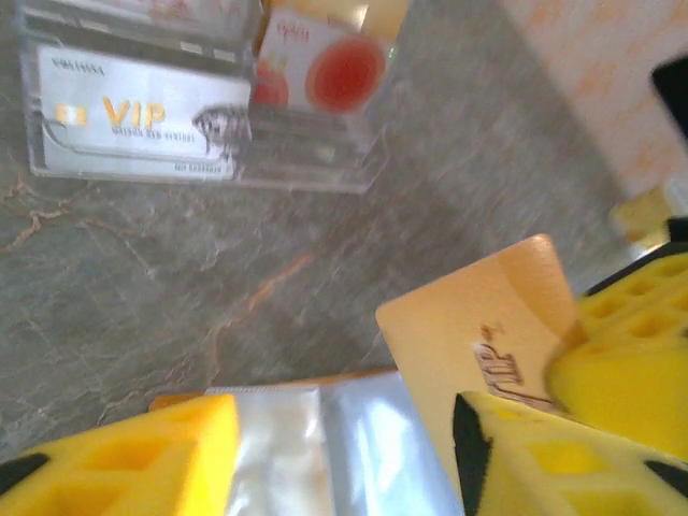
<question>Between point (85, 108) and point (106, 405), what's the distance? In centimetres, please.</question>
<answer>The distance is about 13.0 centimeters.</answer>
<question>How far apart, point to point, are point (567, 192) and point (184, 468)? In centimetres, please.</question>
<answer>My estimate is 50.5 centimeters.</answer>
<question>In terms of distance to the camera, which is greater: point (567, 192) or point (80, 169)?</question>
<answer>The farther one is point (567, 192).</answer>
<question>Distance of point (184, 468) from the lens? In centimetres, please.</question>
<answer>The camera is 6.8 centimeters from point (184, 468).</answer>
